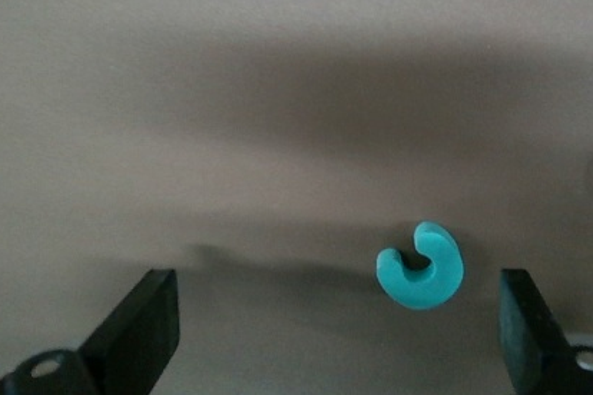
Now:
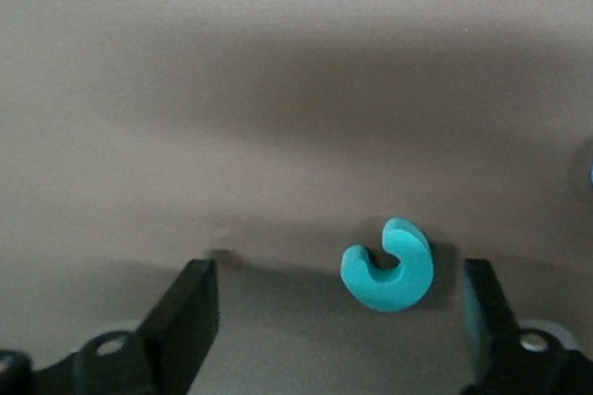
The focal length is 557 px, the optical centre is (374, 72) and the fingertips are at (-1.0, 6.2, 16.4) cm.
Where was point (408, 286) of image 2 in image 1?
[440, 285]
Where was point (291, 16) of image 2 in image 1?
[326, 36]
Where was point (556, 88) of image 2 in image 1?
[571, 97]
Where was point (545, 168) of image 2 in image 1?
[562, 171]
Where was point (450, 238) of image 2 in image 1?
[475, 237]
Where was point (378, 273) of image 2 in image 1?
[410, 274]
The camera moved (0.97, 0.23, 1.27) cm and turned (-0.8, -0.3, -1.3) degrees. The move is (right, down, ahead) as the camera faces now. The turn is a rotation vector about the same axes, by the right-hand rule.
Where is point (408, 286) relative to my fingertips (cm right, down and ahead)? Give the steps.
Match in image 1: (440, 285)
Lens distortion: small
With the camera's turn undone = (440, 285) rotated by (0.8, 0.3, 1.3) degrees = (438, 278)
Disparity in x = 438 - 408 = 30 px
Pixels from centre = 438 - 374 = 64 px
Depth = (focal length * move right - pixels from centre * move ahead) / disparity = (557 * 0.97 - 64 * 1.27) / 30 = (540.29 - 81.28) / 30 = 459.01 / 30 = 15.3 cm
Right of the camera = (x - centre x) * depth / focal length = (408 - 374) * 15.3 / 557 = 0.9 cm
Down from the camera = (y - centre y) * depth / focal length = (286 - 72) * 15.3 / 557 = 5.9 cm
From the fingertips = (right, down, depth) - fingertips = (0.9, 5.9, 15.3) - (-1.0, 6.2, 16.4) = (1.9, -0.3, -1.1) cm
Would closing now pinch that exact spot? maybe
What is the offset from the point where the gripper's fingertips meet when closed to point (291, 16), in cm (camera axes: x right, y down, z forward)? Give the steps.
Match in image 1: (326, 36)
Lens distortion: small
With the camera's turn undone = (326, 36) rotated by (0.8, 0.3, 1.3) degrees = (330, 27)
Disparity in x = 330 - 291 = 39 px
Pixels from centre = 330 - 374 = -44 px
Depth = (focal length * move right - pixels from centre * move ahead) / disparity = (557 * 0.97 - (-44) * 1.27) / 39 = (540.29 - (-55.88)) / 39 = 596.17 / 39 = 15.3 cm
Right of the camera = (x - centre x) * depth / focal length = (291 - 374) * 15.3 / 557 = -2.3 cm
Down from the camera = (y - centre y) * depth / focal length = (16 - 72) * 15.3 / 557 = -1.5 cm
From the fingertips = (right, down, depth) - fingertips = (-2.3, -1.5, 15.3) - (-1.0, 6.2, 16.4) = (-1.3, -7.7, -1.1) cm
Would closing now pinch that exact spot? no
